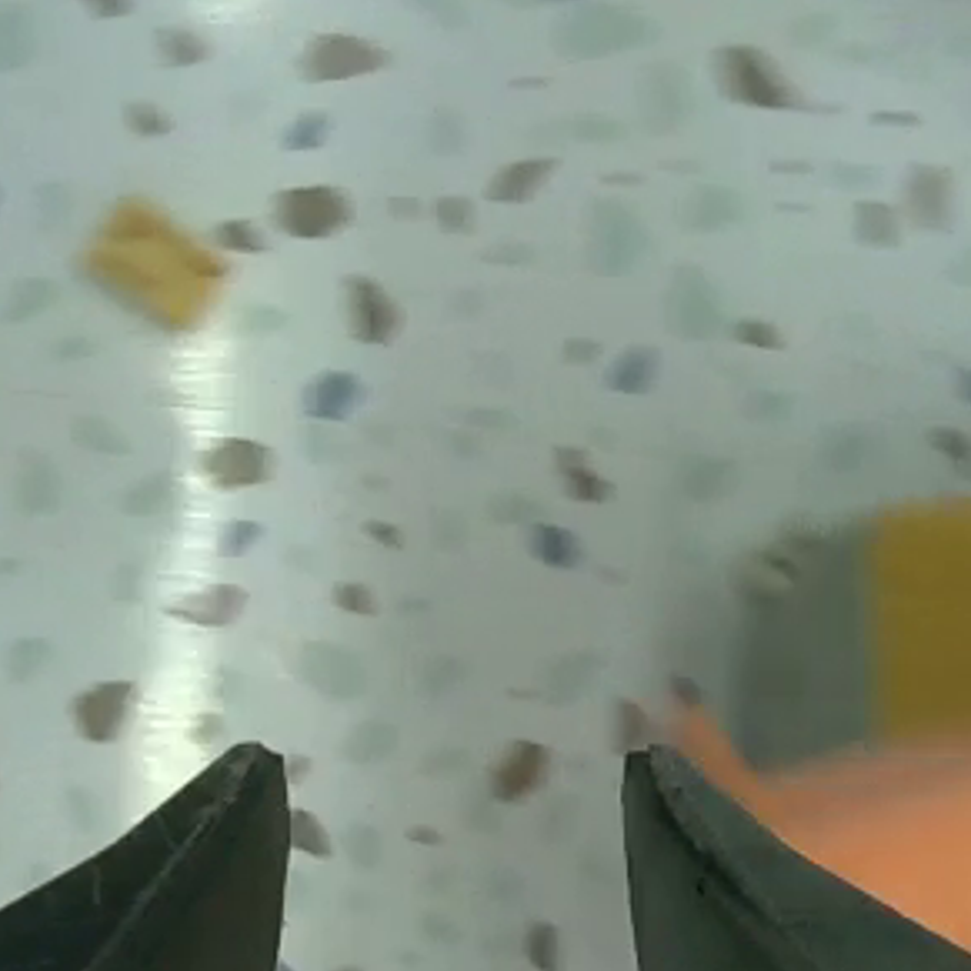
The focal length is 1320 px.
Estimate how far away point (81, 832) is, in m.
0.372
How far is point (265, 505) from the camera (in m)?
0.368
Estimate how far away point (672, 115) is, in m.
0.380
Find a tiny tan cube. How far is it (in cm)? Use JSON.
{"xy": [165, 271], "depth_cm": 33.5}
